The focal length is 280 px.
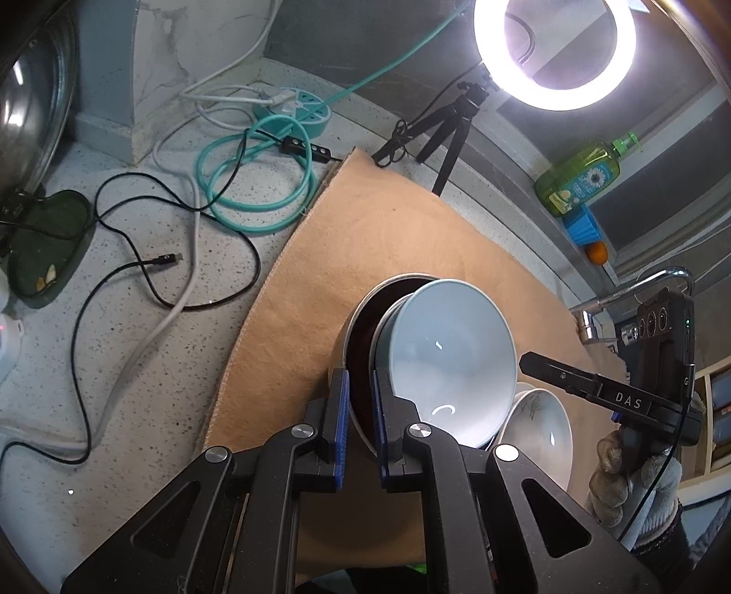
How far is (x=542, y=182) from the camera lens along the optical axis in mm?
468

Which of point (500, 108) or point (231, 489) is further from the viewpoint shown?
point (500, 108)

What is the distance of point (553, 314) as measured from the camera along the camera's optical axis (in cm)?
42.3

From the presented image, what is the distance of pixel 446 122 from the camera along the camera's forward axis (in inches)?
12.91

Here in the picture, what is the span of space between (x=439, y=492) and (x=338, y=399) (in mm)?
52

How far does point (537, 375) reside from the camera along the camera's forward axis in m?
0.183

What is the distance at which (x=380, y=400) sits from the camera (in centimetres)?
9.6

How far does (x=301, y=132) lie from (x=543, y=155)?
536 mm

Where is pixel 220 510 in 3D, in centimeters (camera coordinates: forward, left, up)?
(4.9, 3.5, -5.1)

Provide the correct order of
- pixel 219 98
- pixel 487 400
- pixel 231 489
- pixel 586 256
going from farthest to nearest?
pixel 586 256, pixel 219 98, pixel 487 400, pixel 231 489

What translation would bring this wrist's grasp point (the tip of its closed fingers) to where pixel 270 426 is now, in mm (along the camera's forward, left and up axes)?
(51, 65, -54)

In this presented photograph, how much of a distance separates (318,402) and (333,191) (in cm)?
23.2

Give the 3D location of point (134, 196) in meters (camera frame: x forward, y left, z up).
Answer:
(0.213, 0.245, 0.116)

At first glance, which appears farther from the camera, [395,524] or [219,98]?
[219,98]

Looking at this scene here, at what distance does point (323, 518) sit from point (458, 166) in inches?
21.29

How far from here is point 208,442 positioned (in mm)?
152

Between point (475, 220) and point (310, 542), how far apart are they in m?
0.522

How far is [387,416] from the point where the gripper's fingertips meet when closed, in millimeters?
45

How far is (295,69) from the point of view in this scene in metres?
0.351

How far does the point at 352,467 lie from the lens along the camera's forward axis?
197 mm

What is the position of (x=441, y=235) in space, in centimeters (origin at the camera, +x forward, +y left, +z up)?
(34.2, -10.3, 8.8)

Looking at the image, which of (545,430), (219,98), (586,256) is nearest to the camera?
(219,98)

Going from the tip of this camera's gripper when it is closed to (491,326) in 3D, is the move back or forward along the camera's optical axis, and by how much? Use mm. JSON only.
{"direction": "forward", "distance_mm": 35}

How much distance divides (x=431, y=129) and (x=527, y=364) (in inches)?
16.34

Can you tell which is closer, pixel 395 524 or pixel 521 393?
pixel 395 524

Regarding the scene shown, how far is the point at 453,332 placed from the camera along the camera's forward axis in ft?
0.534

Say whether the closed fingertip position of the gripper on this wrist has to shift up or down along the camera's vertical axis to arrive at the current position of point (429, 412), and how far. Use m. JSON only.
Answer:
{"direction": "down", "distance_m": 0.029}
